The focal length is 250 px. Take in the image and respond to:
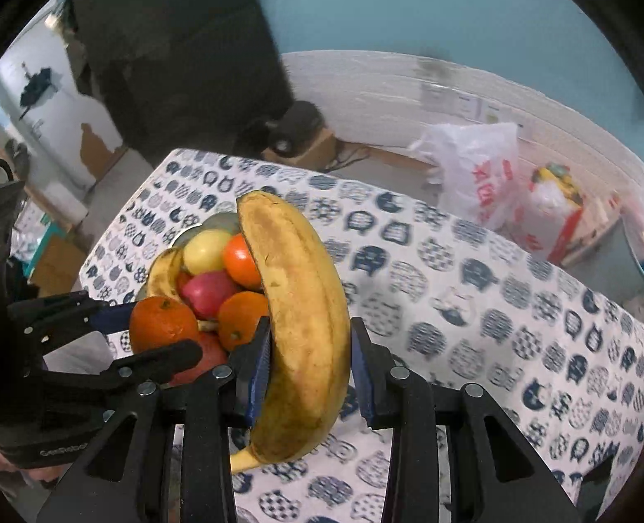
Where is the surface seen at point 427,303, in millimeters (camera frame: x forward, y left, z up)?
(238, -106, -42)

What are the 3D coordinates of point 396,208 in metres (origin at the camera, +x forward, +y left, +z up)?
(0.286, -0.088, 0.062)

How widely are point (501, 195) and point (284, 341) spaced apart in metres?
0.70

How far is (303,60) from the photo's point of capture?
0.67 m

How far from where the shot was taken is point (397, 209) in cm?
28.5

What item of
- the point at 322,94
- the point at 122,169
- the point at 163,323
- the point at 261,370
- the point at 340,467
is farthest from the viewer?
the point at 122,169

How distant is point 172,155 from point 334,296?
612 millimetres

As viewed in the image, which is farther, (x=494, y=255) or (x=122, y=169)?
(x=122, y=169)

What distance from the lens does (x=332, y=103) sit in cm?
78.2

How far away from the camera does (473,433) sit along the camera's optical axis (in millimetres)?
49

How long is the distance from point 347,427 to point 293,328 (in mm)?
163

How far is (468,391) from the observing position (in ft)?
0.21

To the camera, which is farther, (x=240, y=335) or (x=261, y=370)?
(x=240, y=335)

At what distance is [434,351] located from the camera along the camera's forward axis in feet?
0.72

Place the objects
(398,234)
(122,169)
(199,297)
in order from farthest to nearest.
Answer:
(122,169), (398,234), (199,297)

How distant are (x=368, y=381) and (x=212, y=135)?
0.80m

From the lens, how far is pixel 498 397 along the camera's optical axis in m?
0.18

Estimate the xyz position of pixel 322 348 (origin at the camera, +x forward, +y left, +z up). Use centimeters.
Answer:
(9.5, 0.0, -3.4)

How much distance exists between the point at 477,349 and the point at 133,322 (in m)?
0.29

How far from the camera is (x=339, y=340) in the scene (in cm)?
10.2

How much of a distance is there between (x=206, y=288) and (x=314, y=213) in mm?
163

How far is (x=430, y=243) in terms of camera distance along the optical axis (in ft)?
0.86

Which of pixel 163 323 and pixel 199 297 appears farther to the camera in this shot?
pixel 199 297
